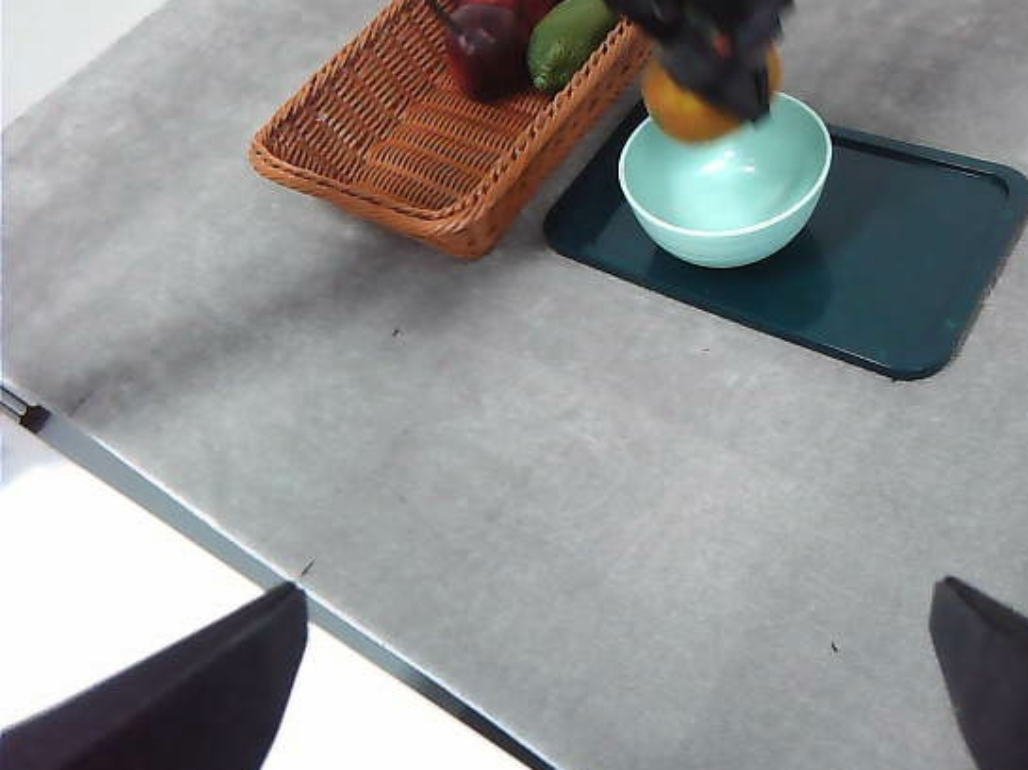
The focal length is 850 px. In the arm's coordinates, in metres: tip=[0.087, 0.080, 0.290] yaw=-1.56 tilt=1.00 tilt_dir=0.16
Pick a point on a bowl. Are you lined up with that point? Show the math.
Bowl: pixel (727, 191)
Where the gripper would land if lowered straight down: below the image
Gap right in the image ≈ 0.011 m
Gap up in the image ≈ 0.371 m
Image right, in the arm's axes = (cos(yaw), sin(yaw)) = (cos(-1.56), sin(-1.56)) = (0.011, -1.000)
Image up, in the arm's axes = (-sin(yaw), cos(yaw)) = (1.000, 0.011)
Move = gap right × image right + gap up × image up = 0.011 × (0.011, -1.000) + 0.371 × (1.000, 0.011) = (0.371, -0.007) m
Target = tip + move = (0.087, 0.080) + (0.371, -0.007) = (0.458, 0.073) m
Distance to move = √(0.371² + (-0.007)²) = 0.371 m
Lined up (within 0.02 m)? 0.371 ≥ 0.02, so no
